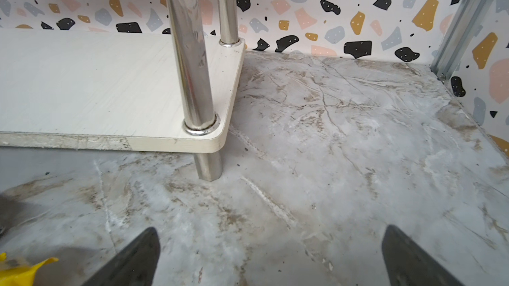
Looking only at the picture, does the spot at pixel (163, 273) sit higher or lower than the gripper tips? Lower
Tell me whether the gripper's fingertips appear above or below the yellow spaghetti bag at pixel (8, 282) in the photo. Above
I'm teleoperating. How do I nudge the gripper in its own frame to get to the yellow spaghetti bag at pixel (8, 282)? Left: 0.143 m, down: 0.045 m, forward: 0.007 m
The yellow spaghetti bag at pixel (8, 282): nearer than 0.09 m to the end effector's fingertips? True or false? False
